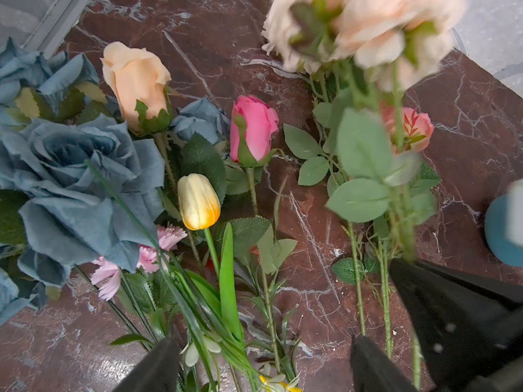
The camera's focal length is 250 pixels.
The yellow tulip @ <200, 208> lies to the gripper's left.
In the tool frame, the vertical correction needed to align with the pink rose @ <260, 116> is 6 centimetres up.
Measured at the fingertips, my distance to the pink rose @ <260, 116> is 17 centimetres.
